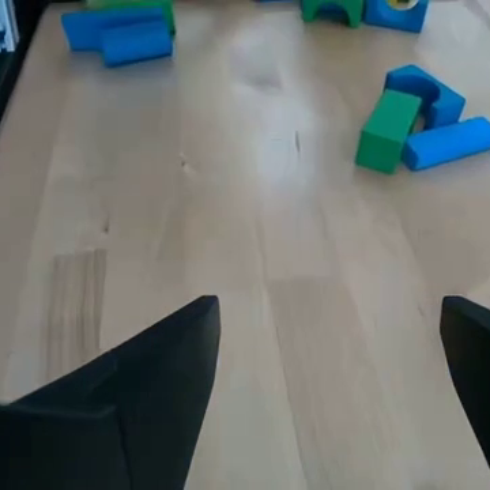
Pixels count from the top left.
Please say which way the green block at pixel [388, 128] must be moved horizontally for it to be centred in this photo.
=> Left.
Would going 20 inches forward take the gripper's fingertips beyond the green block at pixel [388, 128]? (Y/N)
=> Y.
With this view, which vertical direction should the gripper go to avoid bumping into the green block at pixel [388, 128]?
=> Down.
